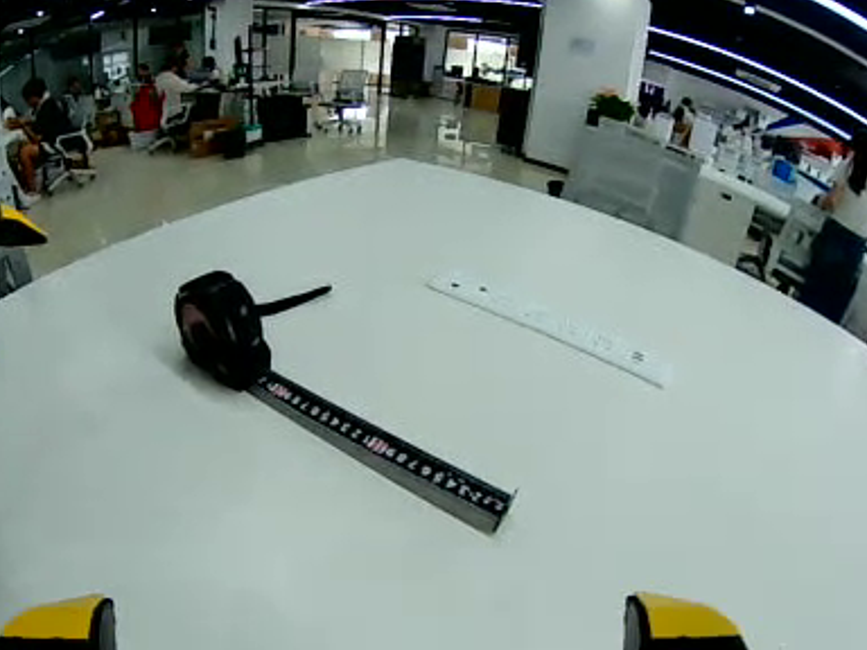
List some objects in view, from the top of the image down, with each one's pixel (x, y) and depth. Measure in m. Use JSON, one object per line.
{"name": "green potted plant", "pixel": [610, 104], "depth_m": 2.821}
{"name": "gray mesh chair", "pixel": [348, 104], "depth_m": 4.949}
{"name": "cardboard box", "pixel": [109, 129], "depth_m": 4.396}
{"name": "cardboard box", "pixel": [202, 134], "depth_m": 4.034}
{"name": "gray mesh chair", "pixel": [66, 159], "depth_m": 3.294}
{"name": "black tape measure", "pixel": [217, 321], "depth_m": 0.361}
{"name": "white ruler", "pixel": [603, 346], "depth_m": 0.481}

